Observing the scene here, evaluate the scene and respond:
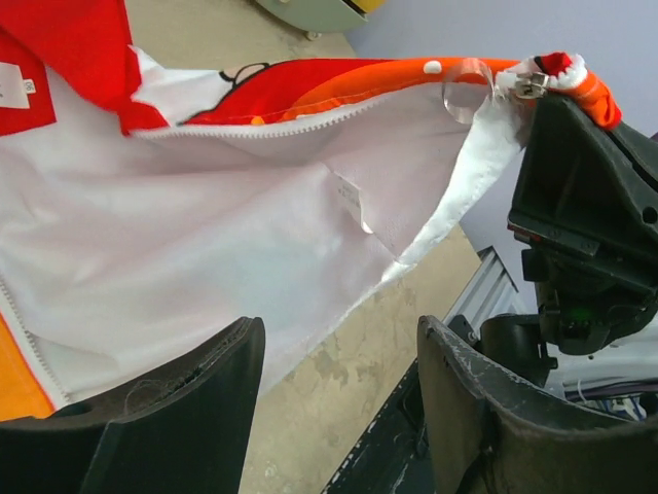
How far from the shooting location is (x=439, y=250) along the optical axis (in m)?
0.68

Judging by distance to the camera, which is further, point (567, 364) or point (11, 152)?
point (567, 364)

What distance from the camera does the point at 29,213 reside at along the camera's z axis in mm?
321

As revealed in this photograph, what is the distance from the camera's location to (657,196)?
7.51 inches

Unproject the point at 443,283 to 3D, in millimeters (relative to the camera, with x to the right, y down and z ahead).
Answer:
(174, 55, 657)

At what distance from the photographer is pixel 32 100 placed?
1.088 feet

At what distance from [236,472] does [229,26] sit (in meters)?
0.56

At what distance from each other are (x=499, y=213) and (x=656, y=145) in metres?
0.57

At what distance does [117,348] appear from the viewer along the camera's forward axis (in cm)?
31.2

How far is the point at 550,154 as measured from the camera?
20.0cm

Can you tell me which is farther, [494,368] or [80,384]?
[80,384]

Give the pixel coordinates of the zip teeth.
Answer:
(304, 126)

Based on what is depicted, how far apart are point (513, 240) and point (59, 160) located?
67.3cm

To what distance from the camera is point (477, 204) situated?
754 millimetres

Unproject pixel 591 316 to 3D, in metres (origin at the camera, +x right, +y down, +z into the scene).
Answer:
(0.165, 0.044, 0.263)

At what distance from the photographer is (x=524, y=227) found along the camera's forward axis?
0.23m

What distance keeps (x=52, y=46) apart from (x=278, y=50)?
13.32 inches

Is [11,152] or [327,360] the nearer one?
[11,152]
